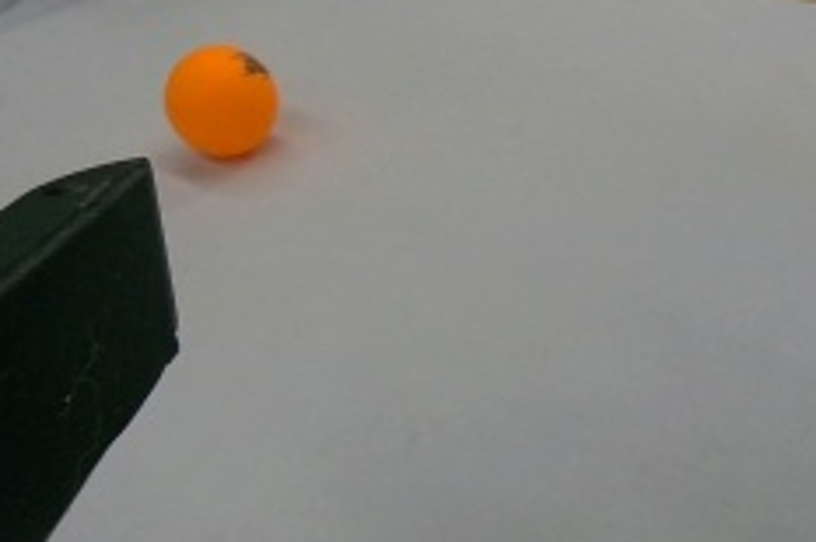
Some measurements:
[request] How wide is the orange ball where the fingers would close on it (m)? Round it. Leave out the unit.
[reply] 0.04
